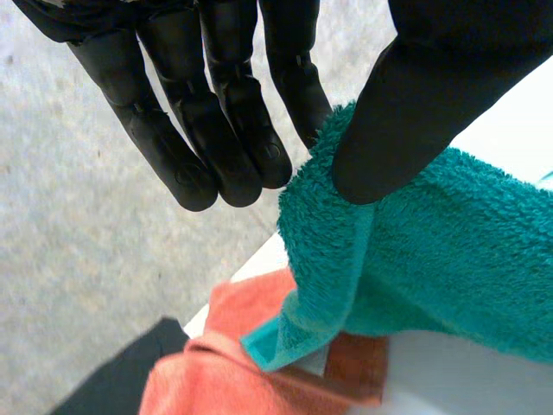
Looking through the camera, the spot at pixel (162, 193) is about 58.4 cm away.
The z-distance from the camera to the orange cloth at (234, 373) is 27.8 cm.
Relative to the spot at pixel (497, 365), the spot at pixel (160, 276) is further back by 36.9 cm.
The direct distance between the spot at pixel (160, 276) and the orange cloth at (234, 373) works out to 35.9 cm.
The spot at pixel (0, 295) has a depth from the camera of 49.6 cm.
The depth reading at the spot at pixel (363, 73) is 76.7 cm.
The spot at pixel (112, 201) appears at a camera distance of 55.0 cm.
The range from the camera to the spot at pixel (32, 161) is 49.9 cm.
